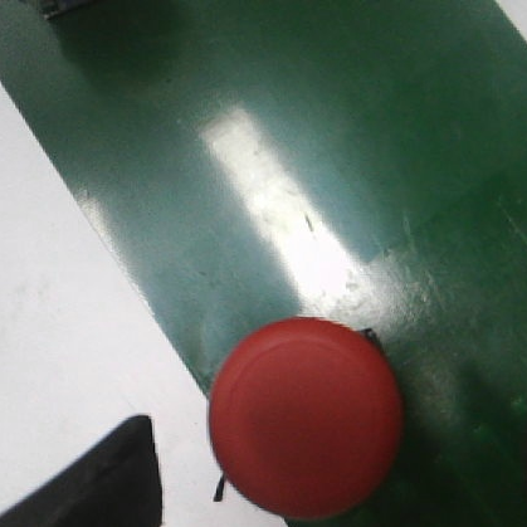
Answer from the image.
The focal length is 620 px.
Does the large red button at [305, 414] have a width larger than 5.1 centimetres? Return JSON.
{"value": false}
